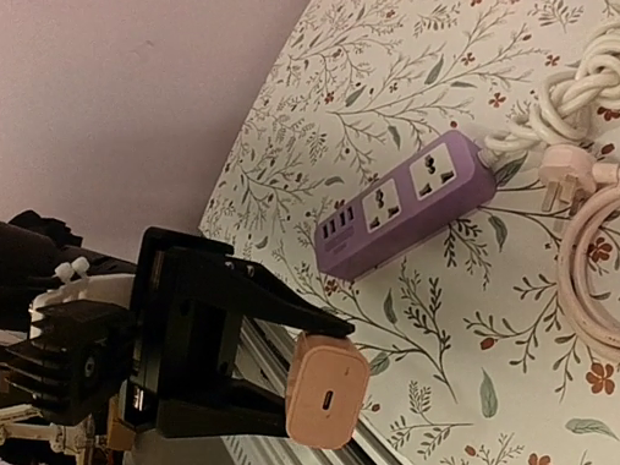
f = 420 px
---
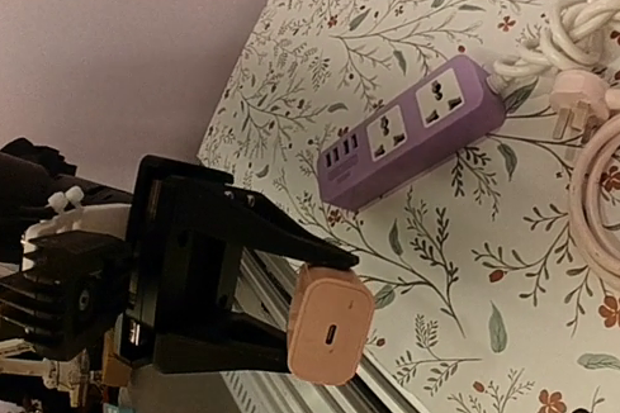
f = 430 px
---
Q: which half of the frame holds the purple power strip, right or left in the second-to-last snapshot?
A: right
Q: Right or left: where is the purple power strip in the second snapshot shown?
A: right
